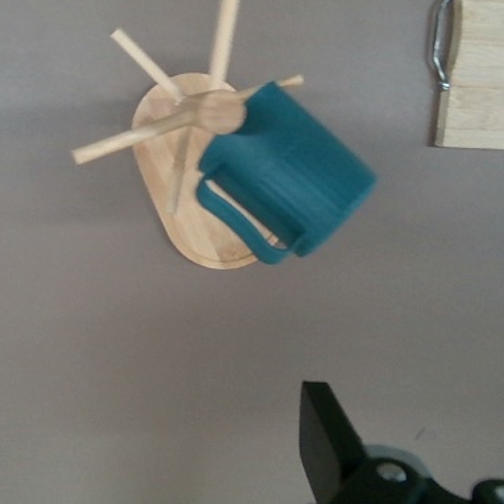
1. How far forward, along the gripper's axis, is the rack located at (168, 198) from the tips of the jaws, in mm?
423 mm.
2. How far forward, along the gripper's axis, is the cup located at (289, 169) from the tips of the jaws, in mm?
175 mm.
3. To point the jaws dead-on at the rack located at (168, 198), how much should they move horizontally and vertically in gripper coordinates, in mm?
Right 2 mm; up 37 mm.
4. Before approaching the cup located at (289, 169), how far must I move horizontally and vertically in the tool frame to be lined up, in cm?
Right 8.0 cm; up 7.2 cm.
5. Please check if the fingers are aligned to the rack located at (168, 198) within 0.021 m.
No.
